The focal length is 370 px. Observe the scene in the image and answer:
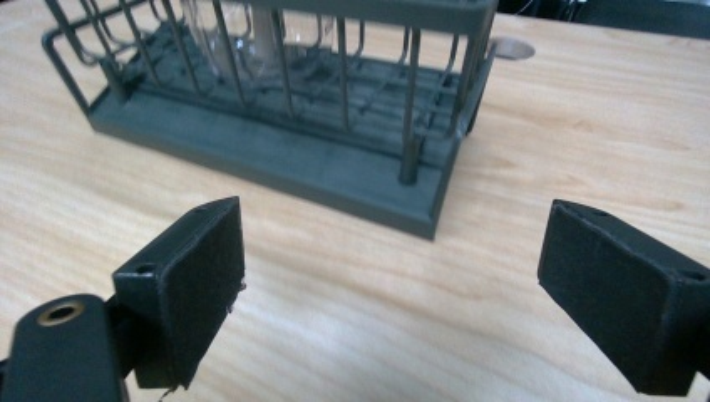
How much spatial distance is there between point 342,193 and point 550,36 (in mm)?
293

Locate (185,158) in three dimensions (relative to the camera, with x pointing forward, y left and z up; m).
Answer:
(0.214, 0.100, 0.025)

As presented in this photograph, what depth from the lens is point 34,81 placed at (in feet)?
0.95

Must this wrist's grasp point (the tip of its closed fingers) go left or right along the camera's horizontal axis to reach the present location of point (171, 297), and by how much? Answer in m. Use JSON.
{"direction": "left", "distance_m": 0.040}

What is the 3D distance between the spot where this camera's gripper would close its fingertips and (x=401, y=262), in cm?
5.8

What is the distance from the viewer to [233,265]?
0.284 feet

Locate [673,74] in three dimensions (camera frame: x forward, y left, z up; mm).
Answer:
(285, -252, 99)

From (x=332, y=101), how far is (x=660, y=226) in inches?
7.04

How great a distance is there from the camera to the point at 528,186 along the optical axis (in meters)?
0.20

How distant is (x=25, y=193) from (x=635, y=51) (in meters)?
0.46

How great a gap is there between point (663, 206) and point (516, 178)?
73 mm

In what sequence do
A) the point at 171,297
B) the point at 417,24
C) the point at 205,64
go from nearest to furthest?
the point at 171,297 < the point at 417,24 < the point at 205,64

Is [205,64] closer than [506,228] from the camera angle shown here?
No

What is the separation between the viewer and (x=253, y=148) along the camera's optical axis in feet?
0.65

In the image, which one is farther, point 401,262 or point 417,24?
point 401,262

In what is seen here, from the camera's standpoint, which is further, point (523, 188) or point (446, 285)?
point (523, 188)

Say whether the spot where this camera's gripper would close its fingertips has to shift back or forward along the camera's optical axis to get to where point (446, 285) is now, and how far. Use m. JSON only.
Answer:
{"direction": "forward", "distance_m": 0.044}

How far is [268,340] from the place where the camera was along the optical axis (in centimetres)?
14.1

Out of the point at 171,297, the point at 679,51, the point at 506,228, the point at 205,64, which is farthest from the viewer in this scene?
the point at 679,51

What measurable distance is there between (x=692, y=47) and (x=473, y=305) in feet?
1.14

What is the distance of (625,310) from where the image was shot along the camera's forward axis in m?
0.07

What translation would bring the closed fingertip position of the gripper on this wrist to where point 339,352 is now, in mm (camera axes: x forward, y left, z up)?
(25, 15, -51)

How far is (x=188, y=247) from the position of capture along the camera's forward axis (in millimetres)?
68

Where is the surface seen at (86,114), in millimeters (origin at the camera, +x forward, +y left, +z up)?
(231, 171, 55)

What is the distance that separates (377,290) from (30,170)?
0.22m

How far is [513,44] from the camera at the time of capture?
32.8cm

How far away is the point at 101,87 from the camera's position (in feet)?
0.92
